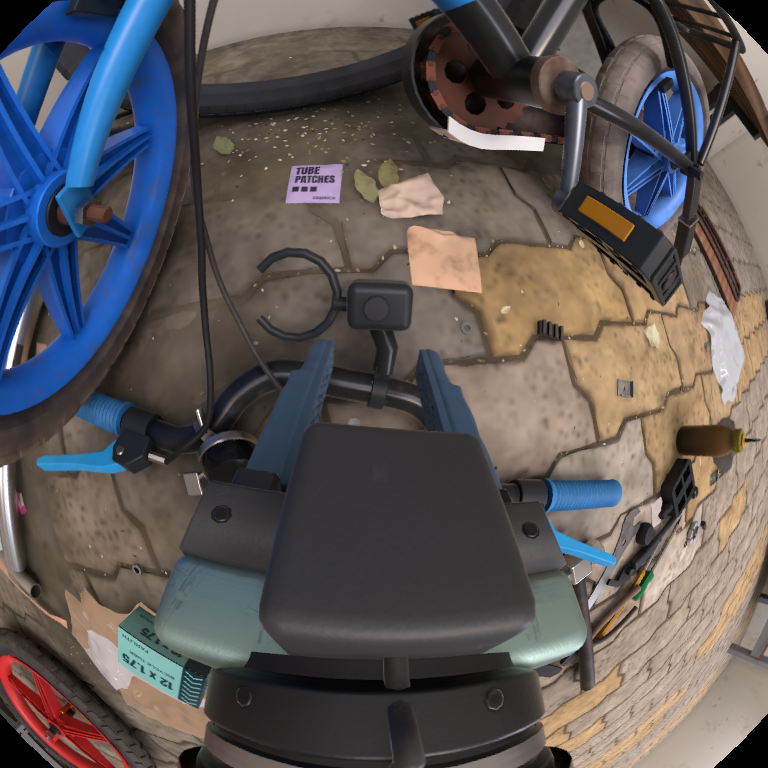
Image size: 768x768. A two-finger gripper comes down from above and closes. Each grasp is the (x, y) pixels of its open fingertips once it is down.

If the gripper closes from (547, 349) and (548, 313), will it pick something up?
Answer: Yes

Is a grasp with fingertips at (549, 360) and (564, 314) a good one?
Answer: Yes

